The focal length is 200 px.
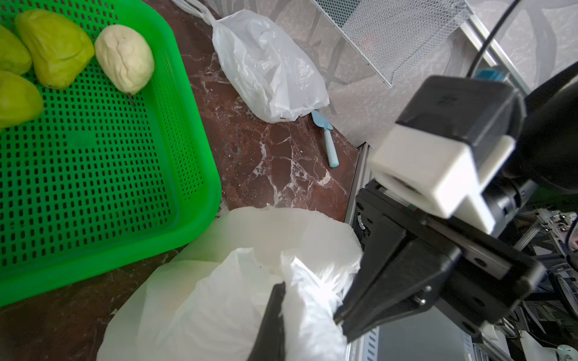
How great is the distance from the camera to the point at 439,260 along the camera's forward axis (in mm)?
114

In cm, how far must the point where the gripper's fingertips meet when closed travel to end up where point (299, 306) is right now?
2.0

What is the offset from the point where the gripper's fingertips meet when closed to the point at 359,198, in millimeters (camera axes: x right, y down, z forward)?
(57, -37, 66)

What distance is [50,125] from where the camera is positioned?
270 mm

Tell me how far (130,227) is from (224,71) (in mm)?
364

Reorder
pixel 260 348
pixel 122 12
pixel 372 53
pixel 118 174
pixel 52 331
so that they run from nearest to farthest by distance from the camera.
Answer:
1. pixel 260 348
2. pixel 52 331
3. pixel 118 174
4. pixel 122 12
5. pixel 372 53

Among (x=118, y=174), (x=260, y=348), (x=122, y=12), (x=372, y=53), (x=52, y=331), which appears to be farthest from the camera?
(x=372, y=53)

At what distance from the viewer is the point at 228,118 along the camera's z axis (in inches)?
17.58

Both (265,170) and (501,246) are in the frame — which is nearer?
(501,246)

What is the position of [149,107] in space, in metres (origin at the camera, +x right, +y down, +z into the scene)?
(-0.241, -0.118, 0.354)

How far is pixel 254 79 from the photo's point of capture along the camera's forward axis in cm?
46.4

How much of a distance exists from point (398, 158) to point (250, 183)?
1.144ft

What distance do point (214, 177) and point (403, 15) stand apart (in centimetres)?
53.0

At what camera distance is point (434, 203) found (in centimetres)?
7.8

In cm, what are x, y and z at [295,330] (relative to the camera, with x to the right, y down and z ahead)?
(0.3, 4.6, 6.6)

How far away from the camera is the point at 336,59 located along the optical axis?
0.616 metres

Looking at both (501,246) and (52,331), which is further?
(52,331)

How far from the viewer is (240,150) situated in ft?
1.408

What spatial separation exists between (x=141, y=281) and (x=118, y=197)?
0.364 ft

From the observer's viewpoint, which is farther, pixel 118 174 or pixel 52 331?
pixel 118 174

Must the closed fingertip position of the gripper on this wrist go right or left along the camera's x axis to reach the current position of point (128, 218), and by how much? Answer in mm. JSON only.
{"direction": "left", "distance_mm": 217}

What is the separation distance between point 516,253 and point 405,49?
541 millimetres

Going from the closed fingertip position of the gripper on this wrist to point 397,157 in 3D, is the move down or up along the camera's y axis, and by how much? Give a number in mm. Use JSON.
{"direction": "up", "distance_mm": 59}

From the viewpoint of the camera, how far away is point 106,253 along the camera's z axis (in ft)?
0.603

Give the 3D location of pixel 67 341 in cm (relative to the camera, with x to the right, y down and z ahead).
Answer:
(-22.8, 15.8, 20.9)

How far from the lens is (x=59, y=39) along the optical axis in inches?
10.41

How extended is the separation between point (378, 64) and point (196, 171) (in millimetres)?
487
